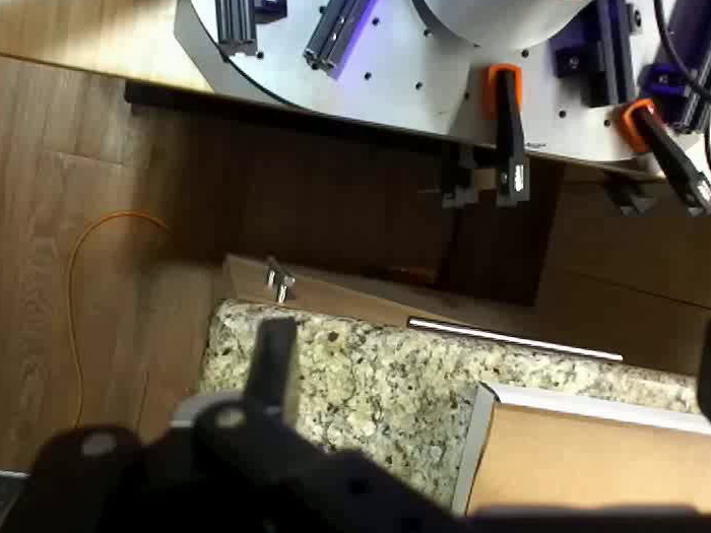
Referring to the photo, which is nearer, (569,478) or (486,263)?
(569,478)

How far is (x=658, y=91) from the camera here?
589 mm

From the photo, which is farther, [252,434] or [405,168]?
[405,168]

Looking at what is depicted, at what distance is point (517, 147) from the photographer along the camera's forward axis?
0.551 meters

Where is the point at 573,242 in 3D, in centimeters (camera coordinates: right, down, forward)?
(39.1, -4.4, 133.2)

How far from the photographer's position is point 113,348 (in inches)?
50.30

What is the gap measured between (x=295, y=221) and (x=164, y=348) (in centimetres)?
31.7

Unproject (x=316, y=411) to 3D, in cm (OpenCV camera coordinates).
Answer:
(-2.7, 10.2, 52.4)

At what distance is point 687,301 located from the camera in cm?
98.1

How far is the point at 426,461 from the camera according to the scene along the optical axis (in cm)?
54.0

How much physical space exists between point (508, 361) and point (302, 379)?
0.503 ft

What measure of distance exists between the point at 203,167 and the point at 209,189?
39mm

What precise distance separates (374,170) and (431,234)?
15.9 centimetres

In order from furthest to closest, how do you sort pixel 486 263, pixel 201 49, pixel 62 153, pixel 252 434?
pixel 486 263 > pixel 62 153 > pixel 201 49 > pixel 252 434

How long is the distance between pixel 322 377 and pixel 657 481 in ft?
0.917

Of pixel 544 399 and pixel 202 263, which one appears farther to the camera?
pixel 202 263

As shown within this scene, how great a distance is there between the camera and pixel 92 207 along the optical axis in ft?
4.088

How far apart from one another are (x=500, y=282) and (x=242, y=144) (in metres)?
0.541

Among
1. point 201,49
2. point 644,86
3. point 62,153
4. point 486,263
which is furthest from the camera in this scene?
point 486,263

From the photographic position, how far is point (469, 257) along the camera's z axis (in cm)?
139.4

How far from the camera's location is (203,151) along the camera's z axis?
4.183 feet

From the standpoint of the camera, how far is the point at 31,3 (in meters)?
0.489

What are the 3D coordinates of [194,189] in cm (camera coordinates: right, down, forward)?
(-27.5, -13.2, 127.8)
